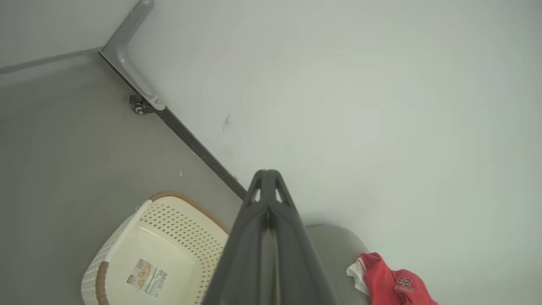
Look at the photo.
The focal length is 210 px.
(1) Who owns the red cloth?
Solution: The photo can't tell.
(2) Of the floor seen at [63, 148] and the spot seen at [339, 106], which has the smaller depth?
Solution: Should be the floor.
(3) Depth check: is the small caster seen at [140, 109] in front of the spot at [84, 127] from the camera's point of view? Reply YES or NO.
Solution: NO.
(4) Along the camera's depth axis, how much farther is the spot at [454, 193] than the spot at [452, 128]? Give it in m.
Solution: Something like 0.104 metres.
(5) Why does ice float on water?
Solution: Ice is less dense than liquid water.
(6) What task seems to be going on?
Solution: It looks like red clothing is to be put into a laundry basket.
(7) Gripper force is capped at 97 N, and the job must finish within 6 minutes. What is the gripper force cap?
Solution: 97 N.
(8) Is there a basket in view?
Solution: Yes, a cream one.
